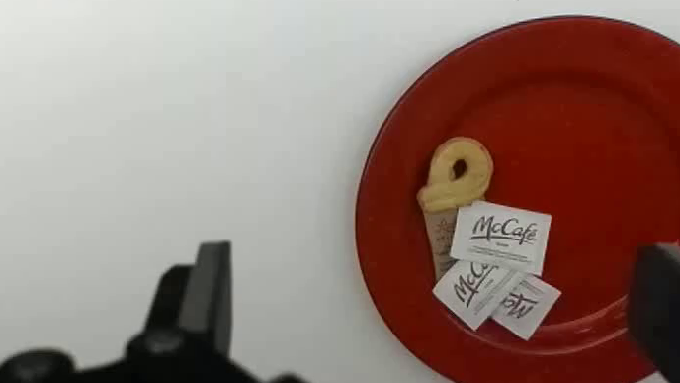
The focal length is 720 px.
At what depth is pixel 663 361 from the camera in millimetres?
153

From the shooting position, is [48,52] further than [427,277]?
No

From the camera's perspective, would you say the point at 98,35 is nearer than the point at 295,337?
Yes

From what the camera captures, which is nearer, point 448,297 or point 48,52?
point 48,52

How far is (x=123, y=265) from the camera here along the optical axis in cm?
50.2

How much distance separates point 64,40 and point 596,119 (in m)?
0.353

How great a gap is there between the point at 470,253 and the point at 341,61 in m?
0.157

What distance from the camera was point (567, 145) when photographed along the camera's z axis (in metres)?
0.494

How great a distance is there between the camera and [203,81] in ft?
1.561

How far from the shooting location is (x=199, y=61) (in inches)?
18.61

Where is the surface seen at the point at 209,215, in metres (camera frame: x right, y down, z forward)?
(-0.091, 0.016, 0.497)

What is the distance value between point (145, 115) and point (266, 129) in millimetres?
82

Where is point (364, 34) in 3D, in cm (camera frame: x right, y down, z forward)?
(1.5, -10.2, 47.4)

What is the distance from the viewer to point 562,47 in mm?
471

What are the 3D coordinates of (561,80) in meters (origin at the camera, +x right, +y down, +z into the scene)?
(0.143, -0.072, 0.483)

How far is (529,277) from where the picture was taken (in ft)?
1.668

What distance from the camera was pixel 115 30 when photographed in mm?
466

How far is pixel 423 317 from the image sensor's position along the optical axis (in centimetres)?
50.8

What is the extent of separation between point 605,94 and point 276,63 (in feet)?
0.707

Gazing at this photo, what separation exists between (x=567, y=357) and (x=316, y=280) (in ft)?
0.601

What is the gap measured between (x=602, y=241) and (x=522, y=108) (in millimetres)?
109
